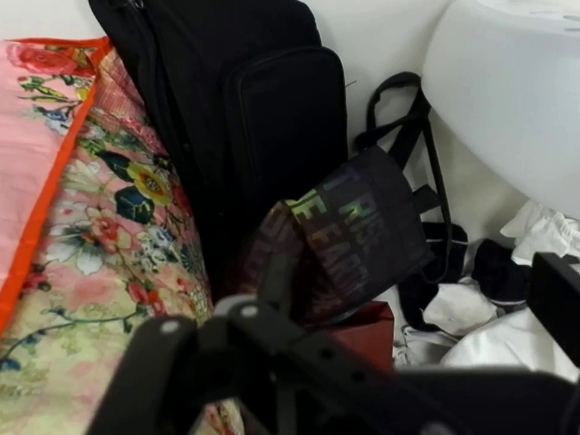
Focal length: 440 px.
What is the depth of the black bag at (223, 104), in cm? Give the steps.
Actual size: about 16.9 cm
Endpoints: (158, 134), (336, 55)
Size in the image = sqrt((336 - 158)^2 + (134 - 55)^2) = 195 px
Distance = focal length * actual size / size in the image = 440 * 16.9 / 195 = 38.1 cm
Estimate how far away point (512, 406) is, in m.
0.086
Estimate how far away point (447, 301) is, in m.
0.533
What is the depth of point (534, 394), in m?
0.089
